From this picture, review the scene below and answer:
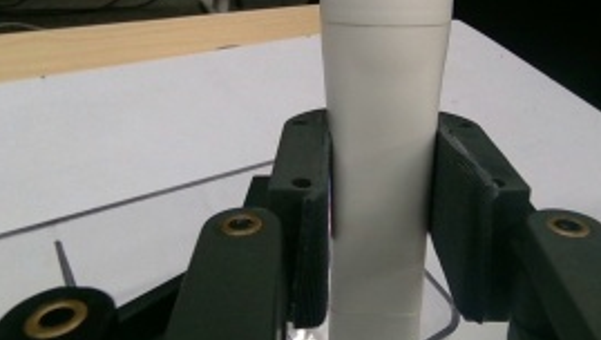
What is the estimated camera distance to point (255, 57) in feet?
1.231

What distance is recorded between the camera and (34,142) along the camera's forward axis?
0.905 ft

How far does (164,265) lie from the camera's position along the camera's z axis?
13.5cm

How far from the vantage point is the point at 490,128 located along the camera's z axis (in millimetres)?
355

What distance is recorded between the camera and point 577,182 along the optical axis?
1.064ft

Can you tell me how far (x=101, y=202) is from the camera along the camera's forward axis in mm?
252

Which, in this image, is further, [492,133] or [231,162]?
[492,133]

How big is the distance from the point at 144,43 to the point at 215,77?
3.87 inches

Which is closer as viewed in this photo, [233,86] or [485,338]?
[485,338]

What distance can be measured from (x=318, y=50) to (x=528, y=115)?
0.181m

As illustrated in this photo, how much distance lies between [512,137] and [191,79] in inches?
9.38

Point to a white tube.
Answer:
(385, 126)

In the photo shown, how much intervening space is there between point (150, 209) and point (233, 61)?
25.7 cm

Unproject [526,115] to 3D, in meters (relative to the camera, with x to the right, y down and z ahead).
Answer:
(0.185, -0.045, 0.379)

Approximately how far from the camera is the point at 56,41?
39.0cm

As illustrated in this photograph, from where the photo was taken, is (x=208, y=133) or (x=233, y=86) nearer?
(x=208, y=133)

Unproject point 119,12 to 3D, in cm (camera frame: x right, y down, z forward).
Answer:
(-60.6, -53.3, 167.5)

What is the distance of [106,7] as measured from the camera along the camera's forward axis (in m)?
1.686
